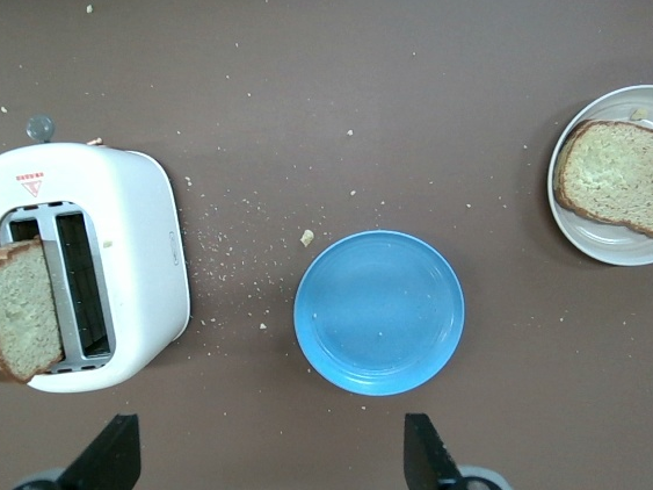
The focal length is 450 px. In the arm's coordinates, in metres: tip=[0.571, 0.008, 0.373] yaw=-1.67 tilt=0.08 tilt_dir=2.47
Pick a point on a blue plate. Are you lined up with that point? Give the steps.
Blue plate: pixel (379, 312)
Going straight down, the gripper lands at: (307, 255)
Error right in the image ~ 0.086 m
Error up in the image ~ -0.070 m
Image right, in the arm's axes = (cos(yaw), sin(yaw)) = (cos(-1.67), sin(-1.67)) = (-0.099, -0.995)
Image up, in the arm's axes = (-sin(yaw), cos(yaw)) = (0.995, -0.099)
Move = error right * image right + error up * image up = 0.086 * (-0.099, -0.995) + (-0.070) * (0.995, -0.099) = (-0.078, -0.079) m
Target = tip + move = (0.571, 0.008) + (-0.078, -0.079) = (0.493, -0.071) m
Length of the move = sqrt((-0.078)**2 + (-0.079)**2) = 0.111 m
Lined up (within 0.02 m)? 0.111 >= 0.02, so no
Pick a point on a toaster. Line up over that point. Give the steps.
Toaster: pixel (98, 202)
Going straight down, the gripper lands at: (307, 255)
Error right in the image ~ -0.170 m
Error up in the image ~ 0.074 m
Image right, in the arm's axes = (cos(yaw), sin(yaw)) = (cos(-1.67), sin(-1.67)) = (-0.099, -0.995)
Image up, in the arm's axes = (-sin(yaw), cos(yaw)) = (0.995, -0.099)
Move = error right * image right + error up * image up = -0.170 * (-0.099, -0.995) + 0.074 * (0.995, -0.099) = (0.090, 0.162) m
Target = tip + move = (0.571, 0.008) + (0.090, 0.162) = (0.661, 0.170) m
Length of the move = sqrt(0.090**2 + 0.162**2) = 0.185 m
Lined up before the move (within 0.02 m)? 0.185 >= 0.02, so no
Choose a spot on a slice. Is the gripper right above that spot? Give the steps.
Slice: pixel (11, 321)
Going straight down, the gripper lands at: (307, 255)
Error right in the image ~ -0.222 m
Error up in the image ~ -0.014 m
Image right, in the arm's axes = (cos(yaw), sin(yaw)) = (cos(-1.67), sin(-1.67)) = (-0.099, -0.995)
Image up, in the arm's axes = (-sin(yaw), cos(yaw)) = (0.995, -0.099)
Move = error right * image right + error up * image up = -0.222 * (-0.099, -0.995) + (-0.014) * (0.995, -0.099) = (0.008, 0.222) m
Target = tip + move = (0.571, 0.008) + (0.008, 0.222) = (0.579, 0.230) m
Length of the move = sqrt(0.008**2 + 0.222**2) = 0.222 m
Lined up (within 0.02 m)? 0.222 >= 0.02, so no
